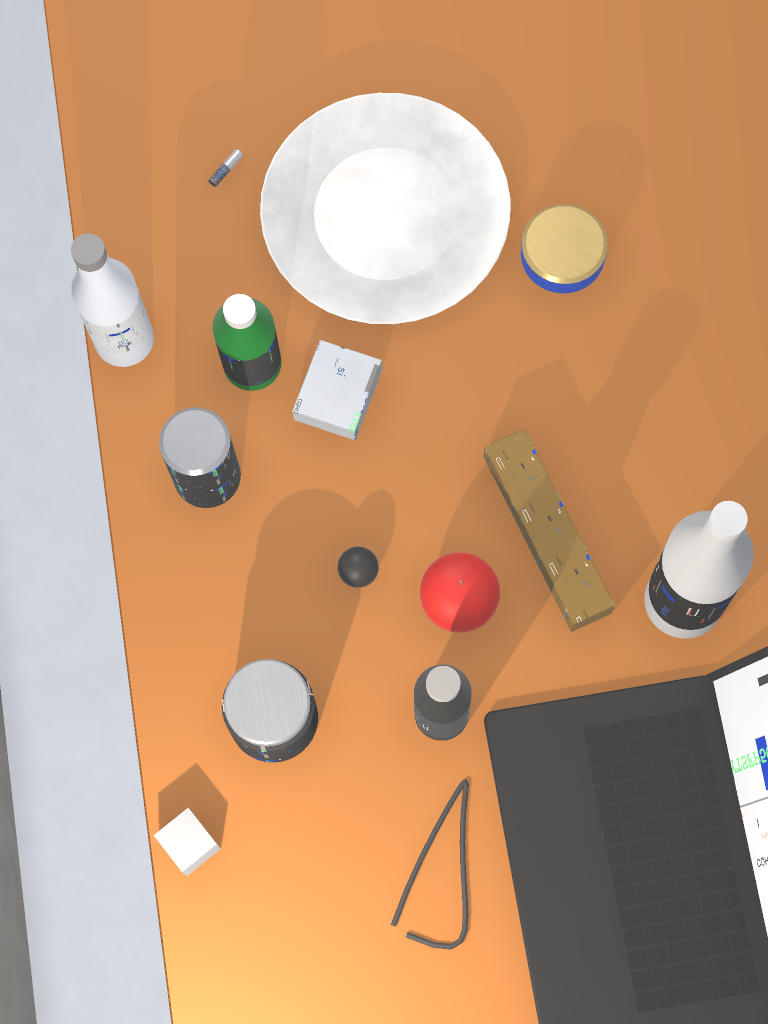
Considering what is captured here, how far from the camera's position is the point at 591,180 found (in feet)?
6.834

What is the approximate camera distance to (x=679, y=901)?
1879 millimetres

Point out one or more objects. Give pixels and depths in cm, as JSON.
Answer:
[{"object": "block", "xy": [187, 842], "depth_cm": 187.3}]

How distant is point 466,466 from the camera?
6.580 feet

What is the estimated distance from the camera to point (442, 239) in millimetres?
2065

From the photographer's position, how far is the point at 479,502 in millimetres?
1996

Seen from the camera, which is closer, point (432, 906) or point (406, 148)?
point (432, 906)

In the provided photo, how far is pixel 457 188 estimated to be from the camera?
207.7 centimetres

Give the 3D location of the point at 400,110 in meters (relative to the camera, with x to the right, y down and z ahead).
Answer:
(0.017, -0.410, 2.090)

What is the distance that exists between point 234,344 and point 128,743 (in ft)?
3.374

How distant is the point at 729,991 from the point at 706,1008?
0.026 metres

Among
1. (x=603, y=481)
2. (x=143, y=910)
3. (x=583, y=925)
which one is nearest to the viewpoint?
(x=583, y=925)

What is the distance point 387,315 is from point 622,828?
1.808 ft

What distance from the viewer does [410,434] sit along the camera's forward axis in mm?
2015

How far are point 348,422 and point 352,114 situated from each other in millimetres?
335

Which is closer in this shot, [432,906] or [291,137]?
[432,906]

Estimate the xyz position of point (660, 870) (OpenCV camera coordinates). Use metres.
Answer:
(0.255, 0.331, 1.886)

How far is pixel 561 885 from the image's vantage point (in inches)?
74.22
